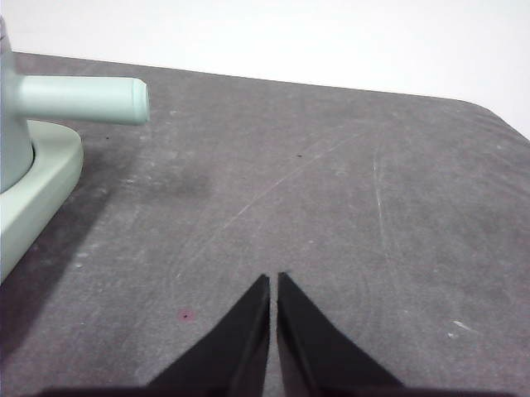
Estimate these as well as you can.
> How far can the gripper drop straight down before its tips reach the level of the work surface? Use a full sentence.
The fingertips are 11.9 centimetres off the work surface.
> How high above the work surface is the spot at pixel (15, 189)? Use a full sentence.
Relative to the work surface, the height of the spot at pixel (15, 189) is 5.7 centimetres.
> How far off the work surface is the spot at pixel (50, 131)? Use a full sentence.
The spot at pixel (50, 131) is 6.0 centimetres above the work surface.
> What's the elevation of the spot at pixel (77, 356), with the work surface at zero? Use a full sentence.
The spot at pixel (77, 356) is 0.0 centimetres above the work surface.
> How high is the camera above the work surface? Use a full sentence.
The camera is 21.2 centimetres above the work surface.
